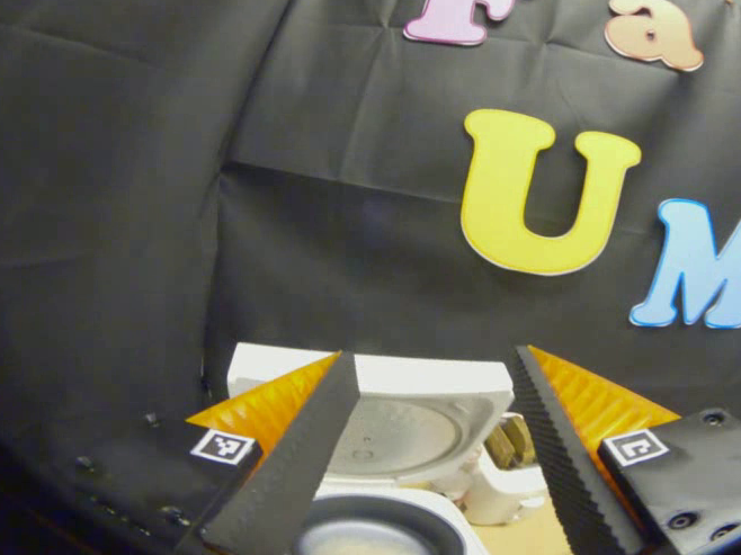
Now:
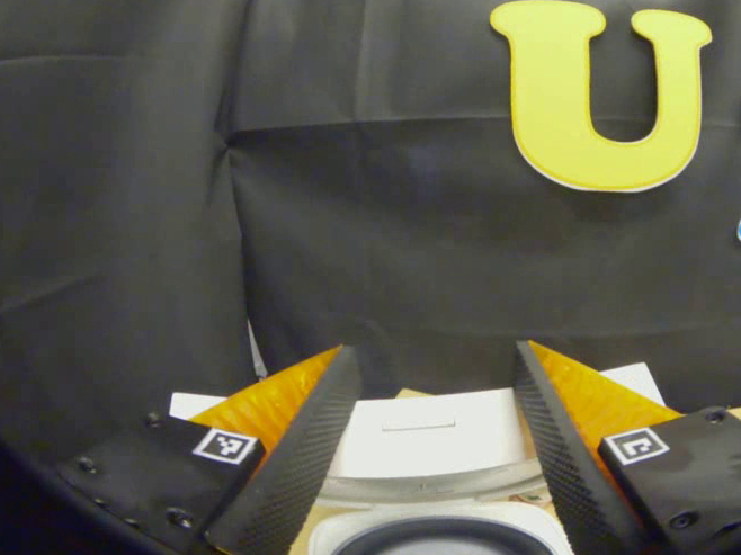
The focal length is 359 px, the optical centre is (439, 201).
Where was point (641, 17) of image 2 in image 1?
[584, 137]
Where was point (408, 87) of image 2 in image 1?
[388, 161]
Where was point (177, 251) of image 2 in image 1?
[162, 254]
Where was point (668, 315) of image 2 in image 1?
hidden
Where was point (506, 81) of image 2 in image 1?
[464, 175]
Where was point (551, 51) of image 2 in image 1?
[505, 157]
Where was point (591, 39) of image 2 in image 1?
[539, 152]
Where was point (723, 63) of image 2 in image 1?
[647, 180]
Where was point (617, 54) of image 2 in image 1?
[557, 166]
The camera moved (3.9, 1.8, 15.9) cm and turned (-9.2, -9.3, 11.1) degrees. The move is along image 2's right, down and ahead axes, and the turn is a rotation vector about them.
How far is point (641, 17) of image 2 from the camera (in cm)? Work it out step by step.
Match in image 1: (584, 137)
Lens distortion: too large to triangulate
Depth by eye: about 46.8 cm
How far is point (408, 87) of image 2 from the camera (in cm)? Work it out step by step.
Match in image 1: (388, 161)
Lens distortion: too large to triangulate
Depth by eye: about 61.1 cm
